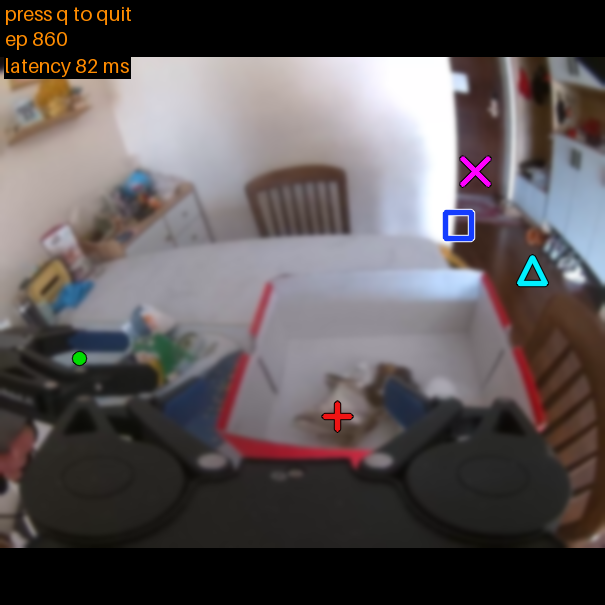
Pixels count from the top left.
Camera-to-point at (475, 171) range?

222.2 centimetres.

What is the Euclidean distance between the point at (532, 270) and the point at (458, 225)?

80.8 centimetres.

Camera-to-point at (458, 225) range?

208.0 centimetres.

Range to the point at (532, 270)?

149.7 centimetres.

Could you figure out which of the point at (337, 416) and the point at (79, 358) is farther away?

The point at (79, 358).

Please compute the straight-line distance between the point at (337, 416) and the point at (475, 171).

312.4 centimetres.

